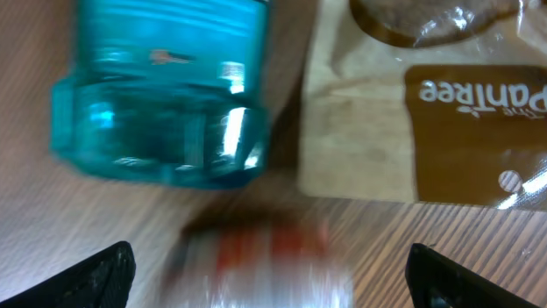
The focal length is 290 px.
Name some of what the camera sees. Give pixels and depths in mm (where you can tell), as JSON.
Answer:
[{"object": "small red-and-white packet", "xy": [254, 249]}, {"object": "teal plastic container", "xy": [159, 91], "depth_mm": 97}, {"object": "brown bag", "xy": [430, 126], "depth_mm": 118}]

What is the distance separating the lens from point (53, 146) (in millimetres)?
97

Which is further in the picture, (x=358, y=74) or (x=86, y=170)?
(x=358, y=74)

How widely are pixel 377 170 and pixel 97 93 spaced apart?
0.345 ft

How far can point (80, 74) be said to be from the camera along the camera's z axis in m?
0.095

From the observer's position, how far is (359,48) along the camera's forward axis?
0.132 meters

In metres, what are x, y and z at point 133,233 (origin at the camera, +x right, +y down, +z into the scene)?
(-0.068, 0.039, 0.136)

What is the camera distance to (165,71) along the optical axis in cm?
9.7

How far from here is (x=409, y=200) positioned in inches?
4.29

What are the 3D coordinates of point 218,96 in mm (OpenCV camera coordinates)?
(-20, -21, 103)

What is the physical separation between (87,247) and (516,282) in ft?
0.815

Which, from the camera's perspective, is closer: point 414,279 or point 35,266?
point 414,279

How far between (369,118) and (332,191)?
36 millimetres

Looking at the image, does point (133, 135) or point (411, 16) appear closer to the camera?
point (133, 135)

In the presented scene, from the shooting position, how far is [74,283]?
67mm

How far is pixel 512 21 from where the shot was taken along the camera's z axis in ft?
0.389

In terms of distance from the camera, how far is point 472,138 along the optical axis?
11.5cm

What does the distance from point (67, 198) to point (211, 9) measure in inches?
4.23
